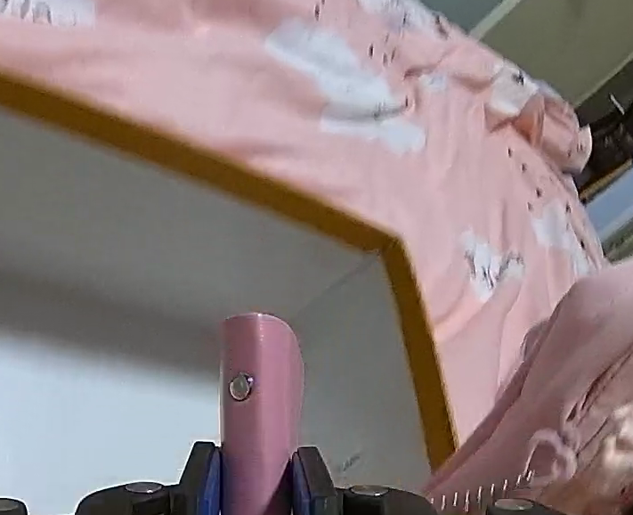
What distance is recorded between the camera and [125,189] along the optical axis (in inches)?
9.54

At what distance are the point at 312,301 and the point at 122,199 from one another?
4.44 inches

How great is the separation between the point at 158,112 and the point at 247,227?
172 millimetres

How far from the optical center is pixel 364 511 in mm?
105

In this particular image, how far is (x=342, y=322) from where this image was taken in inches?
12.23

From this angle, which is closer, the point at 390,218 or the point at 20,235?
the point at 20,235

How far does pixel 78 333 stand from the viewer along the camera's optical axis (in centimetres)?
28.6

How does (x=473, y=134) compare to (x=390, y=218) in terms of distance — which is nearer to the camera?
(x=390, y=218)

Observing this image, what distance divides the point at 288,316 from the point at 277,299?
0.02 metres

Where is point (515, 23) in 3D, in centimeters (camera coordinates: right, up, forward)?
(59.8, 69.6, 187.4)

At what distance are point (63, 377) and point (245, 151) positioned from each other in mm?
230

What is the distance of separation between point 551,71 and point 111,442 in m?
2.14

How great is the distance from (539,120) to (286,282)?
3.141 ft

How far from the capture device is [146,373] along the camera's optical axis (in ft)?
0.99

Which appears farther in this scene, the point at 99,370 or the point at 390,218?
the point at 390,218

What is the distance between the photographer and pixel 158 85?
0.42m

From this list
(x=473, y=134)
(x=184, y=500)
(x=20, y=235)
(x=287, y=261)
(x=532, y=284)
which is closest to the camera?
(x=184, y=500)

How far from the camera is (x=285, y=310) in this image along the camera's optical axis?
32.7 centimetres

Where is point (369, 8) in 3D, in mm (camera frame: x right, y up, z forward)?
(87, 391, 1015)

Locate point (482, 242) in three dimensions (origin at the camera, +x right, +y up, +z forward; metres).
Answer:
(0.173, 0.017, 0.695)

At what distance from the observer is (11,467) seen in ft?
0.76

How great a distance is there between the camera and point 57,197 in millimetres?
239

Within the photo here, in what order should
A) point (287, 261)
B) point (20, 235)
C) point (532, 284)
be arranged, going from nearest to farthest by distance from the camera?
point (20, 235)
point (287, 261)
point (532, 284)
